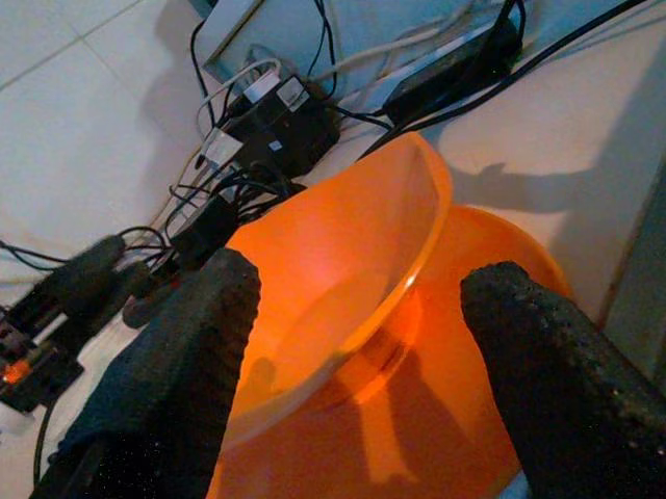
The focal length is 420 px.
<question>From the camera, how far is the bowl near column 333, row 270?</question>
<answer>11.0 inches</answer>
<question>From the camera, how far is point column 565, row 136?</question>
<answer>10.2 inches</answer>
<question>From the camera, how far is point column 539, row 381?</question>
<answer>2.8 inches</answer>
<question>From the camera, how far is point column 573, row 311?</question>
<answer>2.8 inches</answer>
